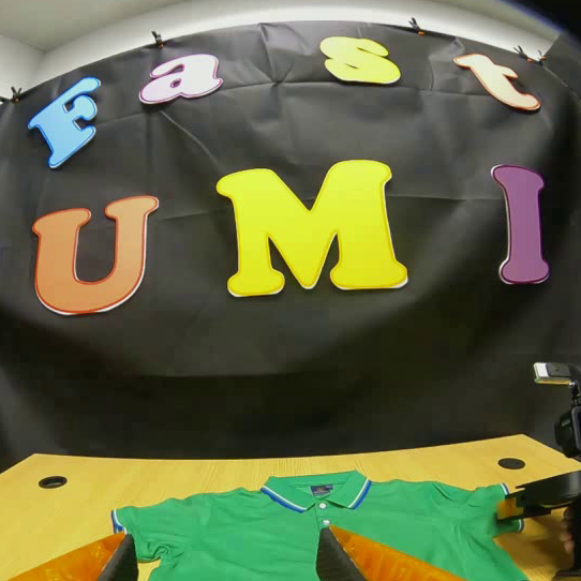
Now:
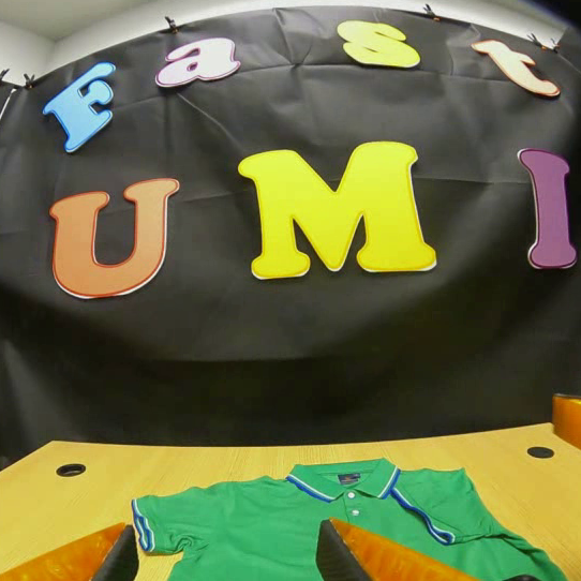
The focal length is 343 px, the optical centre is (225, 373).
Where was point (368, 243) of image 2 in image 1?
[341, 261]
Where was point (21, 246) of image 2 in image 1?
[4, 261]
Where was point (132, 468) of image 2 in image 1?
[112, 481]
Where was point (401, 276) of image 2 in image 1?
[373, 293]
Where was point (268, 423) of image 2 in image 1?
[243, 437]
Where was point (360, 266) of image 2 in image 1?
[333, 284]
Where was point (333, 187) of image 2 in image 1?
[308, 205]
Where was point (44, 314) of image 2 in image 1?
[25, 330]
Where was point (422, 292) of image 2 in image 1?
[394, 308]
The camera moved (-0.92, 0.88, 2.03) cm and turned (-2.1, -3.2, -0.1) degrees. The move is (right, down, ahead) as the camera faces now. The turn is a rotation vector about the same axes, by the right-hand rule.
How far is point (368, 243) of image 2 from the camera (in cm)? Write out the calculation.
Match in image 1: (341, 261)
Lens distortion: too large to triangulate
Depth by eye ≈ 53.4 cm
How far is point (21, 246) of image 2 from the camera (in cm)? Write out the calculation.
Match in image 1: (4, 261)
Lens distortion: too large to triangulate
Depth by eye ≈ 62.4 cm
